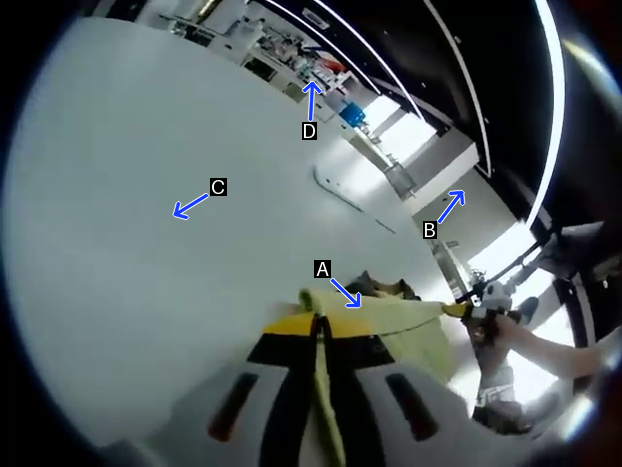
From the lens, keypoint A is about 17.5 cm away.
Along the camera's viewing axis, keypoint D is 480.7 cm out.
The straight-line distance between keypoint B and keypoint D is 501.9 cm.
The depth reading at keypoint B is 420.2 cm.
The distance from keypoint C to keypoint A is 17.2 cm.
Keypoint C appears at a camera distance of 12.7 cm.
